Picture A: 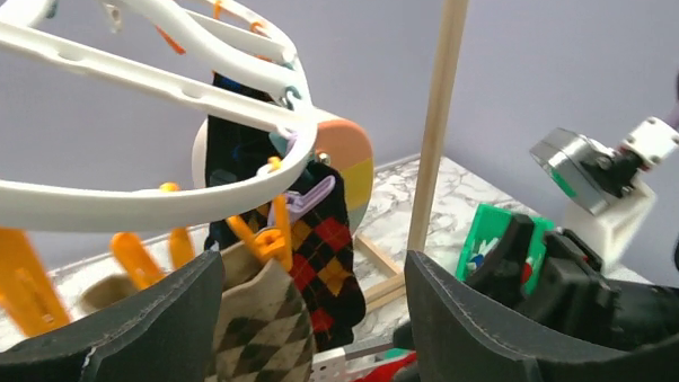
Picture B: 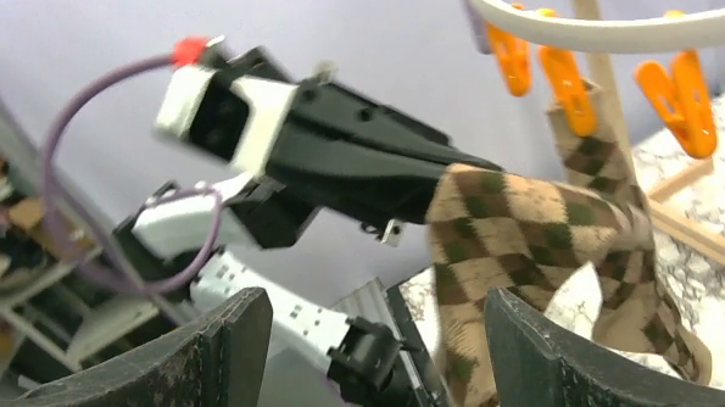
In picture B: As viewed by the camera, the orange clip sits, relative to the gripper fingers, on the right.
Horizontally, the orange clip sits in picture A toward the left.
